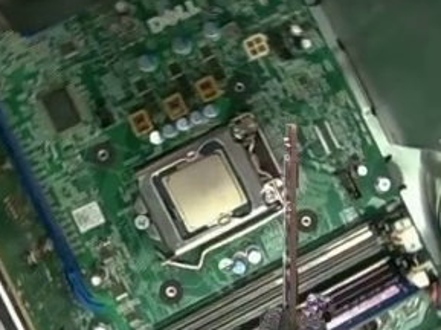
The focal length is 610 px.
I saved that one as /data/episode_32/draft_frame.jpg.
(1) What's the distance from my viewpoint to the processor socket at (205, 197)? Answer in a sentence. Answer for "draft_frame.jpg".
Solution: Looking through the camera, the processor socket at (205, 197) is about 30.0 centimetres away.
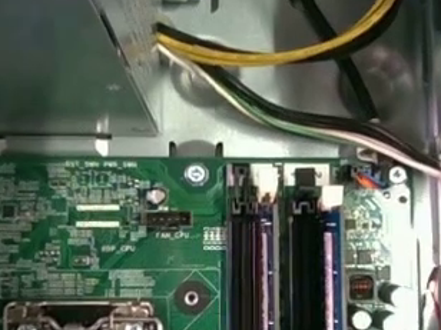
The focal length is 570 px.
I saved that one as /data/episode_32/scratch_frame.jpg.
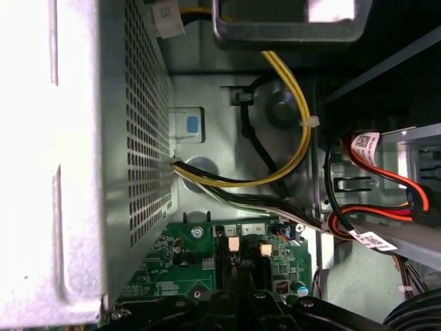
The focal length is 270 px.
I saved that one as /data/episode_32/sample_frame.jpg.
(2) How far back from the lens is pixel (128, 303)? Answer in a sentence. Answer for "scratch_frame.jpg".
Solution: Looking through the camera, pixel (128, 303) is about 19.6 centimetres away.
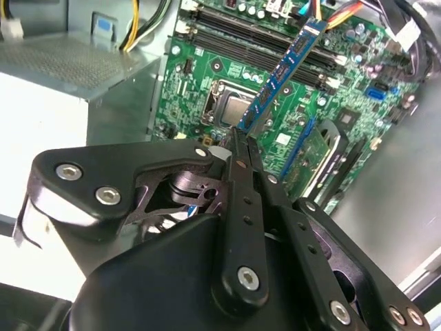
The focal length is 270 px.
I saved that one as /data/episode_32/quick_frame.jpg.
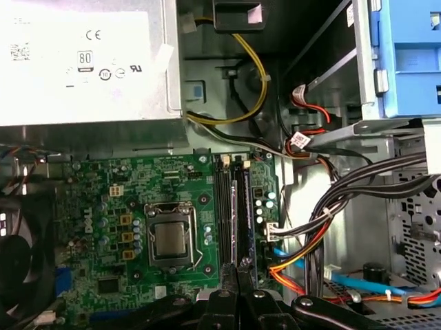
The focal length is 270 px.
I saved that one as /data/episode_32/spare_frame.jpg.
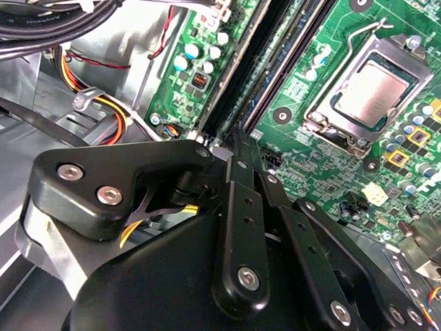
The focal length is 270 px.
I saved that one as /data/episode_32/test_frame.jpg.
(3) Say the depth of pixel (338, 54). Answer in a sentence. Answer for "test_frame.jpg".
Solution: Relative to the camera, pixel (338, 54) sits at a depth of 15.8 centimetres.
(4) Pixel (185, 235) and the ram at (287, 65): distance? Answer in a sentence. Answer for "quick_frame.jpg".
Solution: Measured in 3D, the distance from pixel (185, 235) to the ram at (287, 65) is 13.1 centimetres.
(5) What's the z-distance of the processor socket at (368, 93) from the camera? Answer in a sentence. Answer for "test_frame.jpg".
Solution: The range from the camera to the processor socket at (368, 93) is 16.3 centimetres.
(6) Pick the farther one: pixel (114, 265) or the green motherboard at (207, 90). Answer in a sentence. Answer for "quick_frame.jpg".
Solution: Of pixel (114, 265) and the green motherboard at (207, 90), the one sitting further away is the green motherboard at (207, 90).
